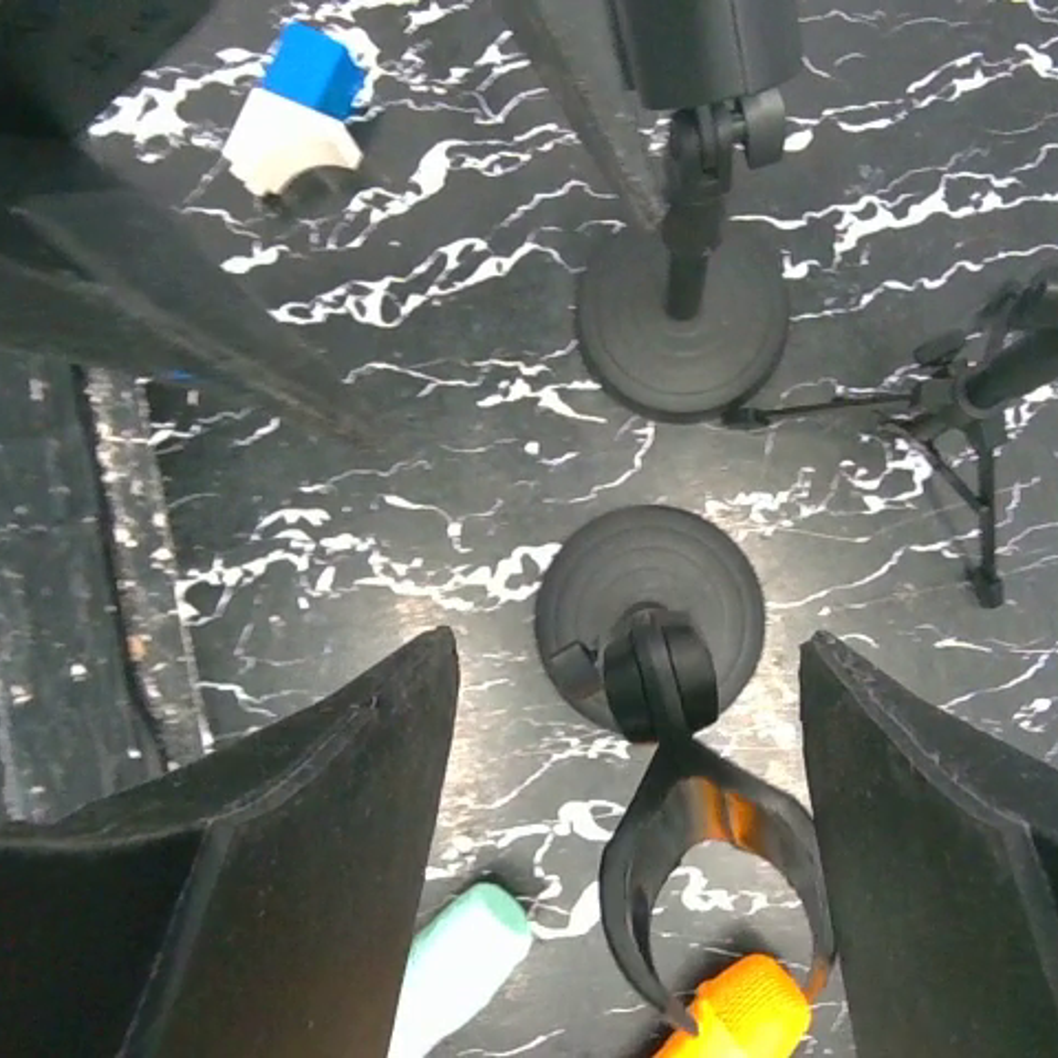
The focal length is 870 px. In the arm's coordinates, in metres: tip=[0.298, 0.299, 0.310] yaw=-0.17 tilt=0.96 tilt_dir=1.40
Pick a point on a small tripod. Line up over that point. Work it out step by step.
Small tripod: pixel (1052, 329)
Where the gripper would land: (634, 634)
Error right in the image ≈ 0.124 m
Error up in the image ≈ 0.091 m
Image right, in the arm's axes = (cos(yaw), sin(yaw)) = (cos(-0.17), sin(-0.17)) = (0.986, -0.169)
Image up, in the arm's axes = (-sin(yaw), cos(yaw)) = (0.169, 0.986)
Move = error right × image right + error up × image up = 0.124 × (0.986, -0.169) + 0.091 × (0.169, 0.986) = (0.138, 0.069) m
Goal = tip + move = (0.298, 0.299) + (0.138, 0.069) = (0.436, 0.368) m
Length of the move = √(0.138² + 0.069²) = 0.154 m
Lined up already (within 0.02 m)? 0.154 ≥ 0.02, so no
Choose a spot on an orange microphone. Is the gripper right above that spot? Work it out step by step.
Orange microphone: pixel (752, 1008)
Where the gripper would land: (634, 634)
Error right in the image ≈ 0.053 m
Error up in the image ≈ -0.168 m
Image right, in the arm's axes = (cos(yaw), sin(yaw)) = (cos(-0.17), sin(-0.17)) = (0.986, -0.169)
Image up, in the arm's axes = (-sin(yaw), cos(yaw)) = (0.169, 0.986)
Move = error right × image right + error up × image up = 0.053 × (0.986, -0.169) + (-0.168) × (0.169, 0.986) = (0.024, -0.175) m
Goal = tip + move = (0.298, 0.299) + (0.024, -0.175) = (0.322, 0.124) m
Length of the move = √(0.024² + (-0.175)²) = 0.177 m
Lined up (within 0.02 m)? 0.177 ≥ 0.02, so no
